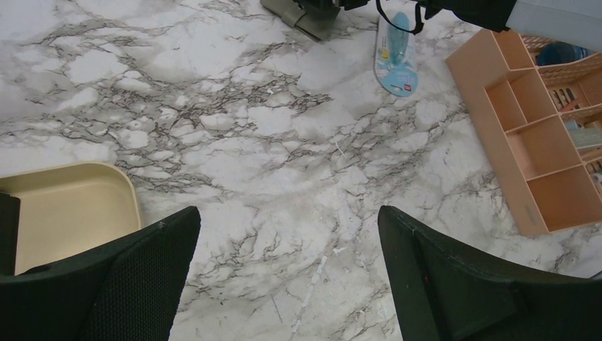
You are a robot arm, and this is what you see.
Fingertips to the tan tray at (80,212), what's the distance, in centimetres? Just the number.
26.1
